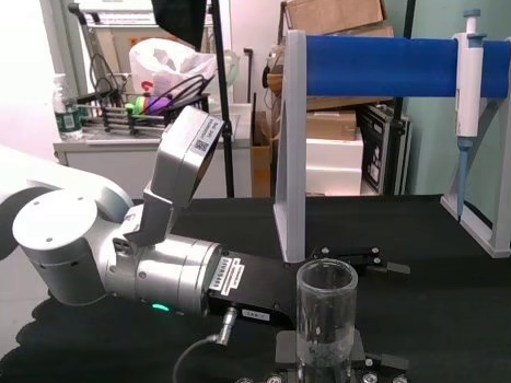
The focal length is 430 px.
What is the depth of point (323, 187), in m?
1.77
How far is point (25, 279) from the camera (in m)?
1.68
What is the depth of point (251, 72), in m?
2.61
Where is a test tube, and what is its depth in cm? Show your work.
Pixel: (326, 282)
Edge pixels: (297, 344), (351, 344)
Span in pixels = 351 − 297 = 54 px
Actual span ≈ 1.8 cm
Depth = focal length × actual span / span in pixels = 430 × 1.8 / 54 = 14.3 cm
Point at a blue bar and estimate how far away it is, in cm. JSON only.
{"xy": [390, 67], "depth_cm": 51.1}
